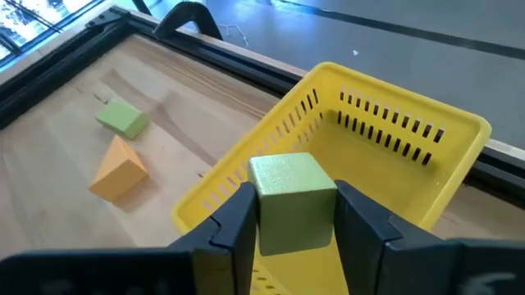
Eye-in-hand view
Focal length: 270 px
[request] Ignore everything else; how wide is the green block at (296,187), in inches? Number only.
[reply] 1.1
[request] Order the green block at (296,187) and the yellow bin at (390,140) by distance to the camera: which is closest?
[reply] green block
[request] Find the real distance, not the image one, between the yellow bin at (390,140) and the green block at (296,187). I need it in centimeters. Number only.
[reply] 13.4
